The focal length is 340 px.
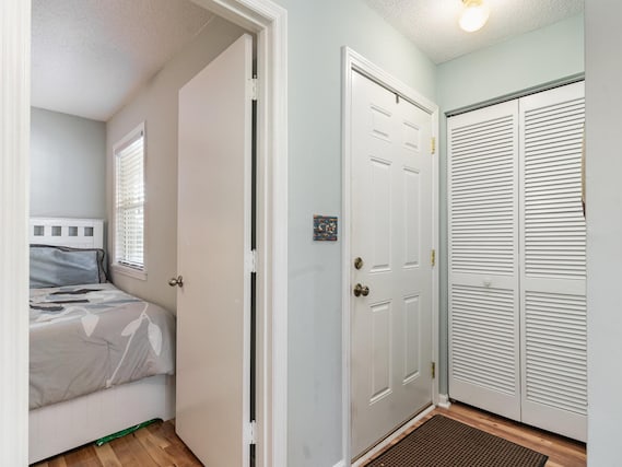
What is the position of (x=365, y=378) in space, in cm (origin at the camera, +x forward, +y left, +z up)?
(187, -30, -80)

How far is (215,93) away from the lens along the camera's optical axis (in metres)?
1.73

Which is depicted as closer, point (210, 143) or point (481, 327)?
point (210, 143)

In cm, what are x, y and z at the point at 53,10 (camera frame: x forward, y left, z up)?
(204, 155, 134)

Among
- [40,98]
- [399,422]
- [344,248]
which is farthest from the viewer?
[40,98]

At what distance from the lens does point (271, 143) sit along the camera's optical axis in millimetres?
1436

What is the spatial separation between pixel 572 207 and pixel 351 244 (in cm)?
134

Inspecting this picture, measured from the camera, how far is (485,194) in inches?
90.2

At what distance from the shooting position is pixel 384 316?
2014 mm

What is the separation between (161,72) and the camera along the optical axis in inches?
109

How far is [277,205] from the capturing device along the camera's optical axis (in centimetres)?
143

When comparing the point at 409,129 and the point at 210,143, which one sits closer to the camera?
the point at 210,143

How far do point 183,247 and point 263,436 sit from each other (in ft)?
3.66

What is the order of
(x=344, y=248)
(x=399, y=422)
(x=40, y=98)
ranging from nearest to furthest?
1. (x=344, y=248)
2. (x=399, y=422)
3. (x=40, y=98)

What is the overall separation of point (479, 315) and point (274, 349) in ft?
5.23

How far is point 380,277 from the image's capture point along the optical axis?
6.52ft

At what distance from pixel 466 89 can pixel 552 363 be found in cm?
187

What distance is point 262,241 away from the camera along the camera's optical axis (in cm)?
145

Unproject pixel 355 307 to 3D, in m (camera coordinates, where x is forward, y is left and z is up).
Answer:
(1.82, -0.24, -0.40)

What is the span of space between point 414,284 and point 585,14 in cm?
180

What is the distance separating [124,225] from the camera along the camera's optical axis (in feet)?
12.0

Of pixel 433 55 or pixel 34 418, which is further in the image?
pixel 433 55

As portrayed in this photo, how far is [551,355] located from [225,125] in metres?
2.28
